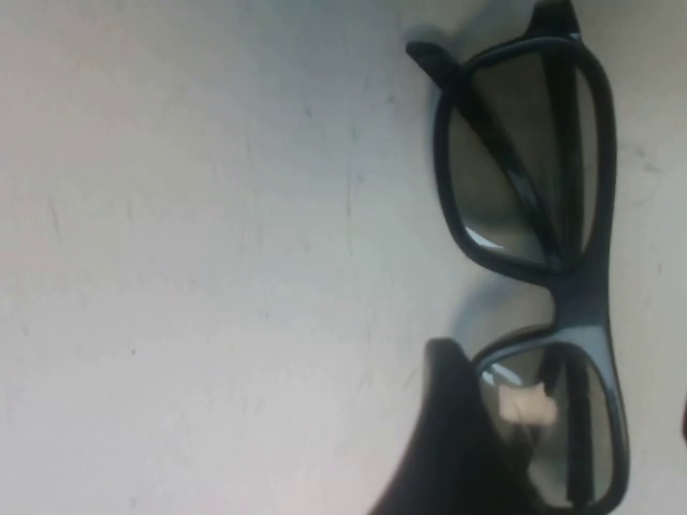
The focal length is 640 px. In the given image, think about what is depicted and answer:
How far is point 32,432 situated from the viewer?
6.85 inches

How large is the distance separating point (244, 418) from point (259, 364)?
0.64 inches

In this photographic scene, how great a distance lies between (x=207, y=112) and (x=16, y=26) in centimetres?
5.0

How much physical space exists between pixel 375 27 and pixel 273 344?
90 mm

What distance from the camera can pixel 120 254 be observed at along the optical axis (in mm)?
171

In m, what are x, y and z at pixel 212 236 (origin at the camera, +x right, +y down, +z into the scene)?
(-0.034, -0.010, 0.173)

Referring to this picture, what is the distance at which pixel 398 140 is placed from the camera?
177 millimetres

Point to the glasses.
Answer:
(580, 291)

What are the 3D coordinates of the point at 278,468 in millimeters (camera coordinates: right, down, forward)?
(-17, 56, 186)

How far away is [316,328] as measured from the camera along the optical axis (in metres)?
0.18

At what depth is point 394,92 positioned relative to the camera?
0.17 meters

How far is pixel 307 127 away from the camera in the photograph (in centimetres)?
17.3

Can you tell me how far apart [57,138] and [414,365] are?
114mm

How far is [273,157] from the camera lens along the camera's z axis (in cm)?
17.3

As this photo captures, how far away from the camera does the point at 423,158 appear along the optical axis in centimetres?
17.8
